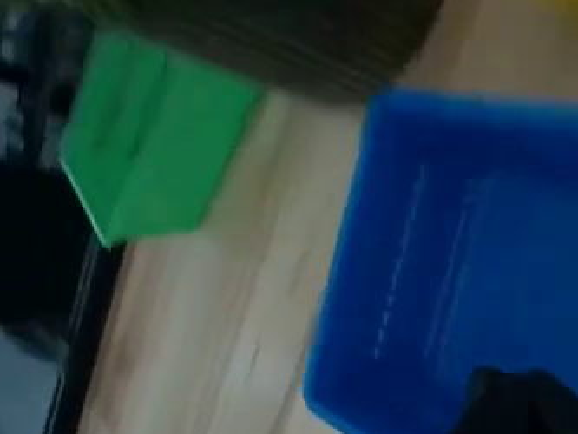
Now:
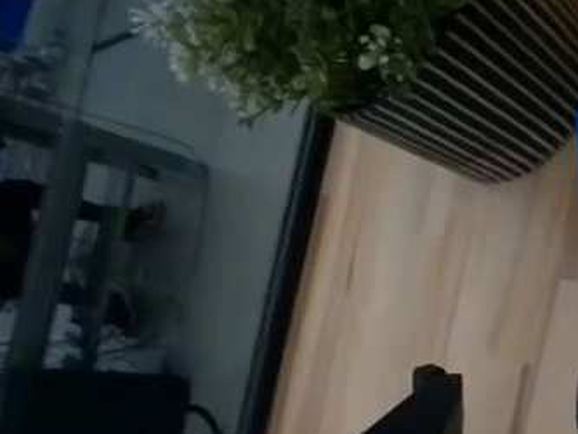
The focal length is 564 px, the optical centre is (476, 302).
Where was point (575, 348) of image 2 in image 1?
hidden
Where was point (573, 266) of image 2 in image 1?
hidden
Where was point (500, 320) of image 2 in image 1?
[304, 264]
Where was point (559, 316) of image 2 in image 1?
hidden
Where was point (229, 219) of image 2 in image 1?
hidden
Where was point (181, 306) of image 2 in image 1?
hidden
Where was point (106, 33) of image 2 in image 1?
out of view
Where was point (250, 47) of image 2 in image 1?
out of view
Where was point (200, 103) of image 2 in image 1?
out of view
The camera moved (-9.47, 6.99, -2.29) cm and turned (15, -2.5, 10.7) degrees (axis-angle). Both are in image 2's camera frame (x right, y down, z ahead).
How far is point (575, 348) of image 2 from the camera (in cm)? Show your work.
In image 1: hidden, so can't triangulate
Estimated depth ≈ 31.0 cm
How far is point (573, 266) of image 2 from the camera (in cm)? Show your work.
In image 1: hidden, so can't triangulate
Estimated depth ≈ 32.0 cm
